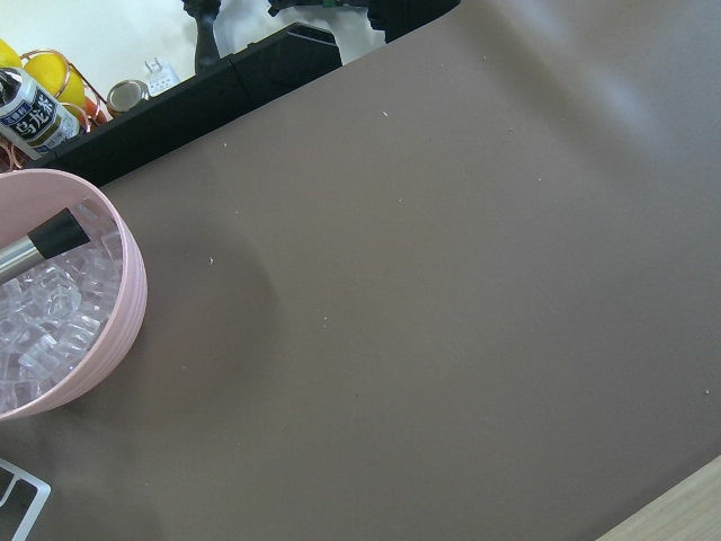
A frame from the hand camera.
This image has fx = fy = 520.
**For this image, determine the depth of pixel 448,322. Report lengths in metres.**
0.435 metres

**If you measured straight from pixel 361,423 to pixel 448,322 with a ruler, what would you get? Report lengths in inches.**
4.3 inches

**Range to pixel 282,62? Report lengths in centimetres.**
51.5 centimetres

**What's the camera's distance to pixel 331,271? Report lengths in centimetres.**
46.4 centimetres

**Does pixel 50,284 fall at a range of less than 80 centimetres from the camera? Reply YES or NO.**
YES

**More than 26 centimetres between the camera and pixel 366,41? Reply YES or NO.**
YES

